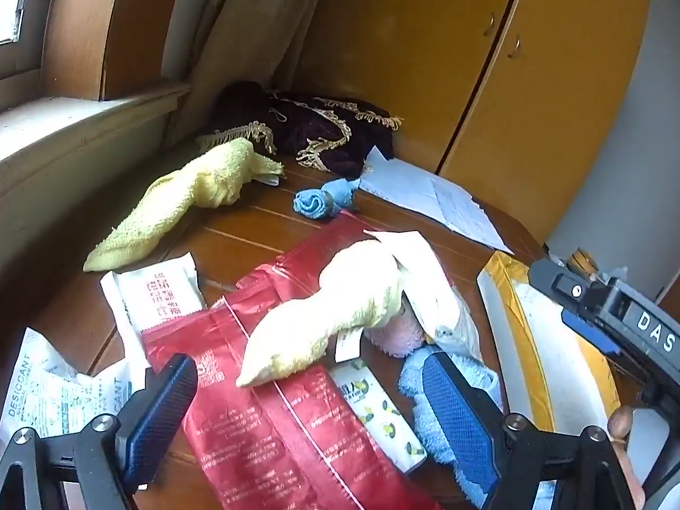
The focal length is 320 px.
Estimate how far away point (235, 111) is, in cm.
38.5
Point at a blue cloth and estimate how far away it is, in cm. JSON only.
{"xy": [314, 203], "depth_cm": 32.3}
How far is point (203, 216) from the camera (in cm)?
28.5
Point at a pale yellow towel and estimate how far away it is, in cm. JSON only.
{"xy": [211, 180], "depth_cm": 27.0}
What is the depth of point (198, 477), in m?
0.125
